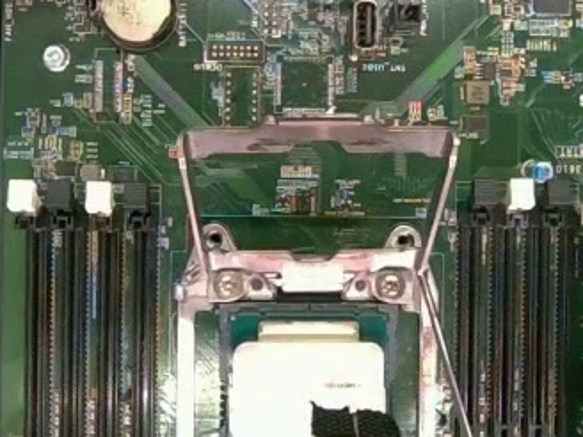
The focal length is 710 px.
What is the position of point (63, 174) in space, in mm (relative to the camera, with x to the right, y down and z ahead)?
(-66, -13, 207)

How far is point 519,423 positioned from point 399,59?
0.374 ft

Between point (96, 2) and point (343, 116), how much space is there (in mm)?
78

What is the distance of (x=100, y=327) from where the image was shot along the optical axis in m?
0.207

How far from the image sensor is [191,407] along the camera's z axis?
0.688 ft

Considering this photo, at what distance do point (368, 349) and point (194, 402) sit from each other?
5.3 centimetres

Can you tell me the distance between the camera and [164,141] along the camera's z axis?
0.207 meters

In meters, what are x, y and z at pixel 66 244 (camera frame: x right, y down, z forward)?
(-0.064, 0.007, 0.204)

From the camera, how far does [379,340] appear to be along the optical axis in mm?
205

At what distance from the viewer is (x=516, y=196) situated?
190 mm

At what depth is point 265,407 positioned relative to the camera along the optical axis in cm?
20.3

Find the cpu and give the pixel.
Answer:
(304, 402)

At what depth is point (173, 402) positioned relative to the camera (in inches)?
8.28

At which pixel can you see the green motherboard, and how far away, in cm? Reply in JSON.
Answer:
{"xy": [530, 73], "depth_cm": 20.7}

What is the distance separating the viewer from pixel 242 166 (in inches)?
8.17
